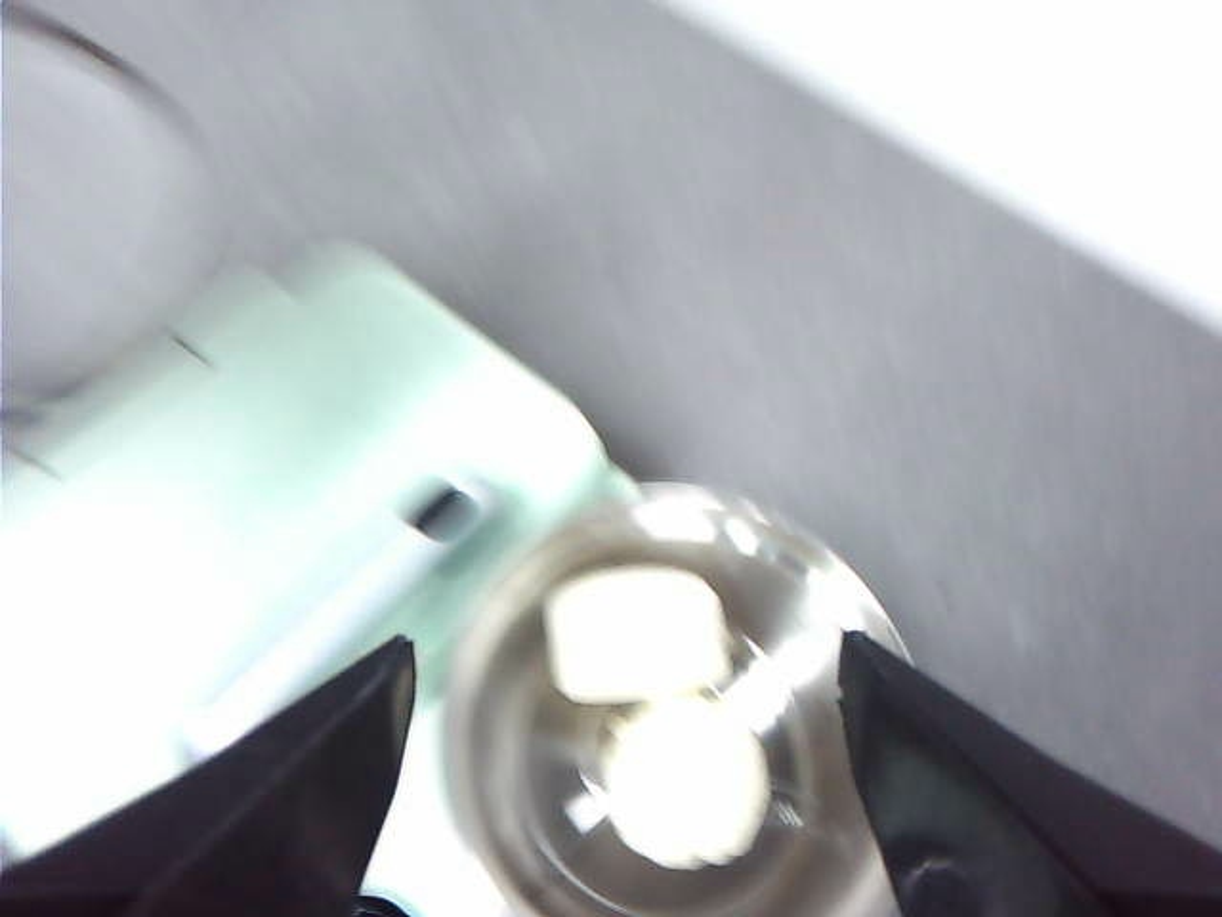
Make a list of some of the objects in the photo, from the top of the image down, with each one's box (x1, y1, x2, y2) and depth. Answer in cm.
1. white round object: [2, 8, 221, 413]; 51.2 cm
2. white marker: [181, 485, 491, 758]; 30.8 cm
3. white block: [544, 565, 731, 703]; 29.2 cm
4. white round object: [603, 695, 769, 869]; 27.3 cm

